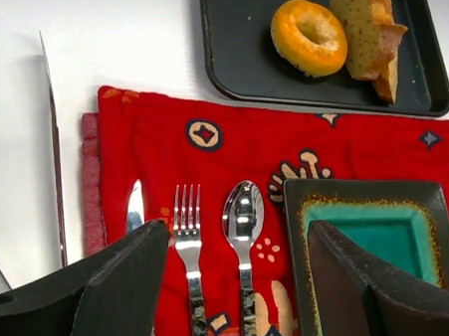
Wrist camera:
To stop the knife @ x=135, y=201 from being pushed sideways into the spoon @ x=242, y=221, which side of the knife @ x=135, y=201 should a stopper go on, left or right, as the camera sees it?
=> Right
Suppose the knife @ x=135, y=201 gets carried past the spoon @ x=242, y=221 to its far side. Would it go right or left across the image?
=> Right
